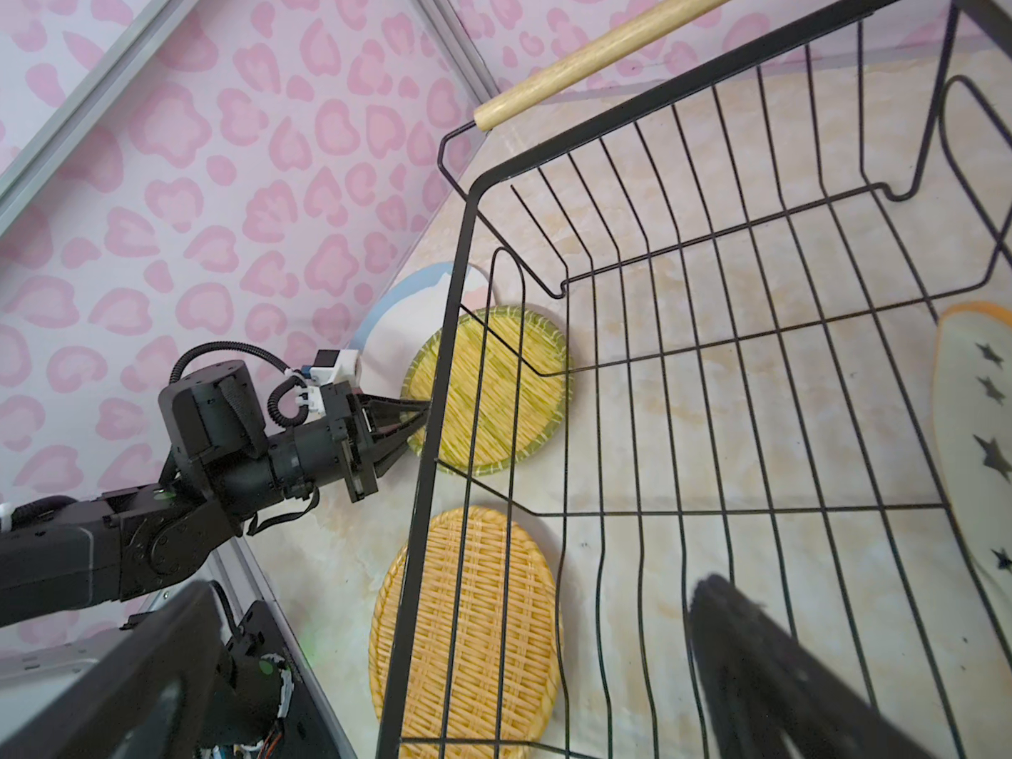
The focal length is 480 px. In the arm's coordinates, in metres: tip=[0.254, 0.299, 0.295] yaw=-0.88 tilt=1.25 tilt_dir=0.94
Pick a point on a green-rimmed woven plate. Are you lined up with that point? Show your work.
Green-rimmed woven plate: at (546, 391)
Going straight down, the gripper lands at: (739, 710)
Offset right in the picture ~ -0.079 m
Offset up in the picture ~ 0.225 m
Picture right, in the arm's axes = (cos(yaw), sin(yaw)) = (cos(-0.88), sin(-0.88)) = (0.637, -0.771)
Picture up, in the arm's axes = (-sin(yaw), cos(yaw)) = (0.771, 0.637)
Move = offset right * picture right + offset up * picture up = -0.079 * (0.637, -0.771) + 0.225 * (0.771, 0.637) = (0.123, 0.204) m
Goal = tip + move = (0.254, 0.299) + (0.123, 0.204) = (0.377, 0.503) m
Length of the move = sqrt(0.123**2 + 0.204**2) = 0.238 m
Lined up (within 0.02 m)? 0.238 >= 0.02, so no
